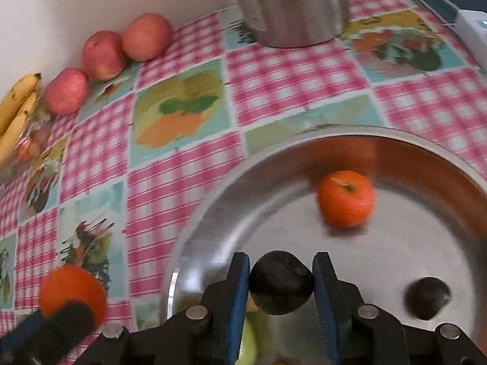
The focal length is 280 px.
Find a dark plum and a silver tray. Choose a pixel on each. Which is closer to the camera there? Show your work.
Dark plum: at (281, 288), depth ≈ 10.7 cm
Silver tray: at (450, 169), depth ≈ 15.2 cm
Comparison: 10.7 < 15.2
Answer: dark plum
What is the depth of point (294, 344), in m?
0.158
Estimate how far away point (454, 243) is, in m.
0.156
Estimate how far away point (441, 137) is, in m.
0.191
